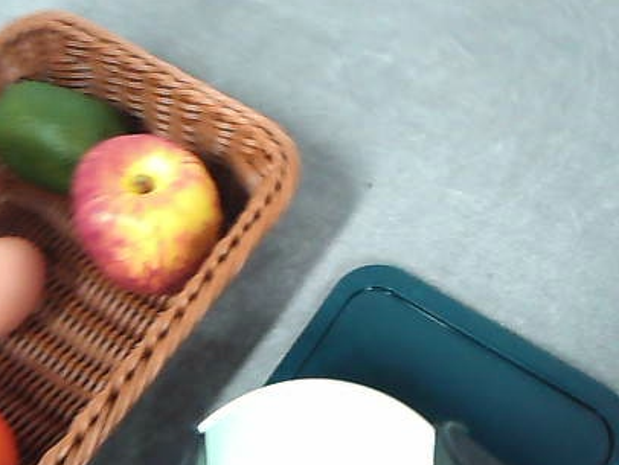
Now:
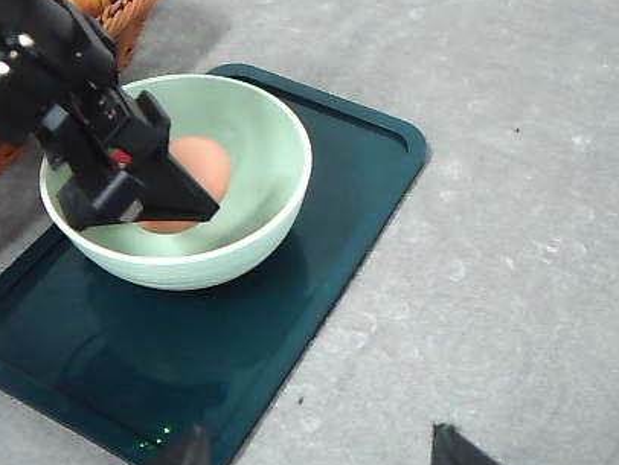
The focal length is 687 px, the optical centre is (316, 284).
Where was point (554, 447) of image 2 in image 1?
out of view
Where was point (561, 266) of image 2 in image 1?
out of view
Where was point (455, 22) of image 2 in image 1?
out of view
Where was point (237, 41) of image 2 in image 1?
[378, 212]
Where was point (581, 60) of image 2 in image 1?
out of view
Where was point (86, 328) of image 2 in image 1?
out of view
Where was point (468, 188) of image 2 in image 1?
out of view
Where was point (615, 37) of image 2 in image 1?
out of view
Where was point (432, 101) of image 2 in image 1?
out of view
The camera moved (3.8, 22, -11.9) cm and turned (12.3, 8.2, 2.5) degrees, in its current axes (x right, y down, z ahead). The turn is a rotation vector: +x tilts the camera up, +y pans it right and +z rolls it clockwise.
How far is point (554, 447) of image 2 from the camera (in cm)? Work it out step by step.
Same point in image 1: out of view, so can't triangulate
Estimated depth ≈ 32.7 cm
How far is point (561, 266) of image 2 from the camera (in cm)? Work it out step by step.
Same point in image 1: out of view, so can't triangulate
Estimated depth ≈ 38.9 cm
